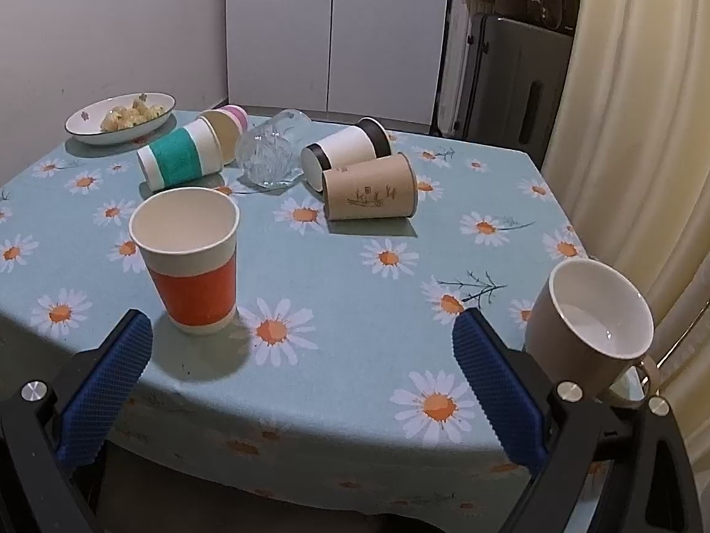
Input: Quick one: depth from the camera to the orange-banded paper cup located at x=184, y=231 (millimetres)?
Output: Somewhere near 263 millimetres.
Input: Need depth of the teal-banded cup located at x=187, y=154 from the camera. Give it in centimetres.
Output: Close to 41.4 centimetres.
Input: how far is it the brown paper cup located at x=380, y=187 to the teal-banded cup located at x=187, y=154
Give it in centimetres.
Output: About 21.9 centimetres, straight-line.
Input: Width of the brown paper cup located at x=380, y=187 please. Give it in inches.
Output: Something like 2.2 inches.
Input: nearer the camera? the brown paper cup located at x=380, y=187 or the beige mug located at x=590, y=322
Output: I'd say the beige mug.
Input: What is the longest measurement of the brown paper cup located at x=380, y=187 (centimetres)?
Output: Maybe 9.1 centimetres.
